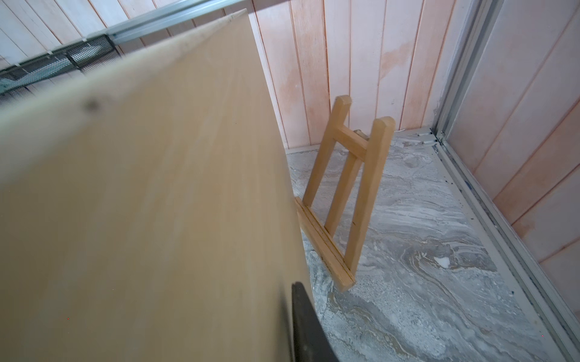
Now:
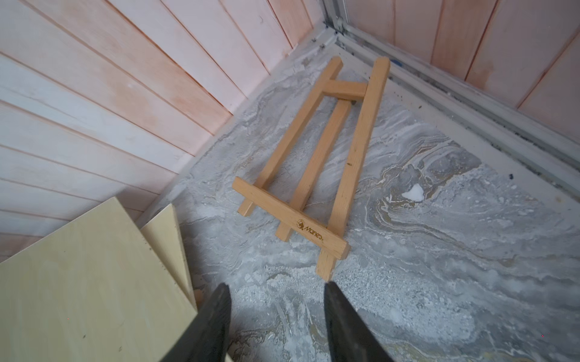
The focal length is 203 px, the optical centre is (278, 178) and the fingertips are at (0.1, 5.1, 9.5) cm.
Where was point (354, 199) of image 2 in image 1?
[399, 241]
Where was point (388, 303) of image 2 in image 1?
[392, 310]
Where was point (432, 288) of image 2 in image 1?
[426, 318]
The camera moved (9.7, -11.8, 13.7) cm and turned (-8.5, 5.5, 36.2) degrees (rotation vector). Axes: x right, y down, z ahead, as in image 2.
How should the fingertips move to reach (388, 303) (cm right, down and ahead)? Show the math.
Match in image 1: (392, 310)
Lens distortion: small
Without the rotation = (392, 310) rotated by (8.5, -5.5, -36.2) degrees = (404, 192)
Parallax in y = 192 - 303 = -111 px
Pixels from centre = 192 - 178 = 14 px
Depth = (focal length · move down - pixels from centre · move ahead) / parallax = (203 · (-11.8) - 14 · 13.7) / (-111) = (-2395.4 - 191.8) / (-111) = -2587.2 / (-111) = 23.3 cm
Right of the camera ≈ 12.7 cm
Down from the camera ≈ 13.5 cm
From the fingertips = (right, down, depth) - fingertips = (12.7, 13.5, 23.3) - (0.1, 5.1, 9.5) = (12.6, 8.4, 13.8) cm
Between the fingers? no
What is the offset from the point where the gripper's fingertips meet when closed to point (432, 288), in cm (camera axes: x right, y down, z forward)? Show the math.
Match in image 1: (426, 318)
Lens distortion: small
Without the rotation = (426, 318) rotated by (8.5, -5.5, -36.2) degrees = (431, 179)
Parallax in y = 179 - 288 = -109 px
Pixels from centre = 179 - 178 = 1 px
Depth = (focal length · move down - pixels from centre · move ahead) / parallax = (203 · (-11.8) - 1 · 13.7) / (-109) = (-2395.4 - 13.7) / (-109) = -2409.1 / (-109) = 22.1 cm
Right of the camera ≈ 16.8 cm
Down from the camera ≈ 11.2 cm
From the fingertips = (right, down, depth) - fingertips = (16.8, 11.2, 22.1) - (0.1, 5.1, 9.5) = (16.7, 6.1, 12.6) cm
Between the fingers? no
